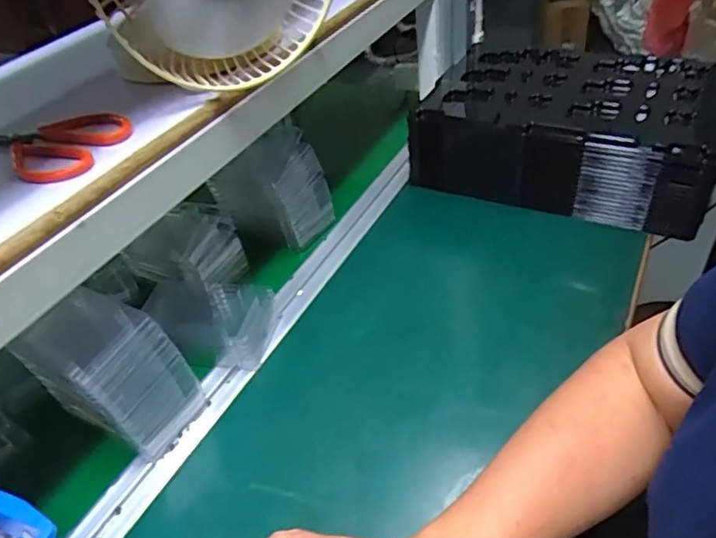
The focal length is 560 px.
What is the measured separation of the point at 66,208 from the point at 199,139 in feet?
0.421

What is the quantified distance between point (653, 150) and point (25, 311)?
0.586 m

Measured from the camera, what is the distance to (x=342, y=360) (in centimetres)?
54.1

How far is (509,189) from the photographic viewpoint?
0.690 metres

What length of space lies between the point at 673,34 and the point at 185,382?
2683 mm

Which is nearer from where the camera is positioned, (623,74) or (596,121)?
(596,121)

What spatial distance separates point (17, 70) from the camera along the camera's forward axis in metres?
0.575

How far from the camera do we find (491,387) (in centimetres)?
50.9

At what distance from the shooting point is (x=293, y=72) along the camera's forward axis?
54.7 cm

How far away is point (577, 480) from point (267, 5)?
17.98 inches

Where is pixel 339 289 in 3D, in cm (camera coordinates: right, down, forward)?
(-2.1, 2.2, 60.8)

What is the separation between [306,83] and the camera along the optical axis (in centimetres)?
56.9

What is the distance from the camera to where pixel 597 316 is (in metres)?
0.556

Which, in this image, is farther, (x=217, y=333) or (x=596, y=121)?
(x=596, y=121)

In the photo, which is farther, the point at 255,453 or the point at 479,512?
the point at 255,453

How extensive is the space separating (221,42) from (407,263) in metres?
0.303

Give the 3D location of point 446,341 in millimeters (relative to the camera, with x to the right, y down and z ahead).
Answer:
(88, 72, 559)

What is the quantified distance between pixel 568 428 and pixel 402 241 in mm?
334

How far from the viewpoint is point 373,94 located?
907mm

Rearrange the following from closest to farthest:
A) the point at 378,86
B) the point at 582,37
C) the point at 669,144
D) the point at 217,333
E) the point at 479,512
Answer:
the point at 479,512 → the point at 217,333 → the point at 669,144 → the point at 378,86 → the point at 582,37

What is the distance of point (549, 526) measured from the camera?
1.176ft

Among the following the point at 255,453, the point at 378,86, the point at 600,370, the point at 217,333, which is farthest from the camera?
the point at 378,86

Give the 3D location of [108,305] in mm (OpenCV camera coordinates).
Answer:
(-220, 32, 487)
